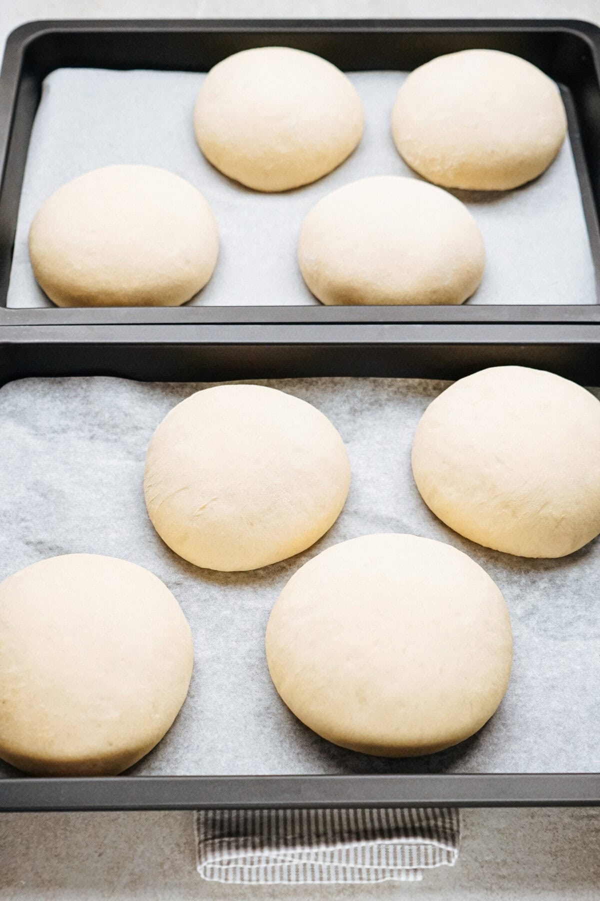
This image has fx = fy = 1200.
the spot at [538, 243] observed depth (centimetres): 72.5
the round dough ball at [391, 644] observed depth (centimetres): 54.3
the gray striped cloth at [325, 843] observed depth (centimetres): 55.0
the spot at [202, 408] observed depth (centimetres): 61.8
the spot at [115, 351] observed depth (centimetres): 63.3
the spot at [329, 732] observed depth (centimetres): 54.5
